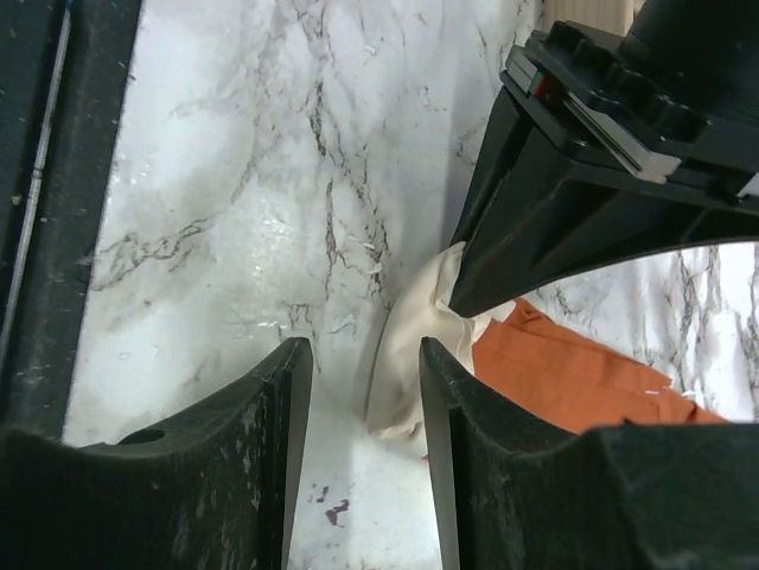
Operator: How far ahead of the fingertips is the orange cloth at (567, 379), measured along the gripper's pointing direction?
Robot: 2.6 centimeters
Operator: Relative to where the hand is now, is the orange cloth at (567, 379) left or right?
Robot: right
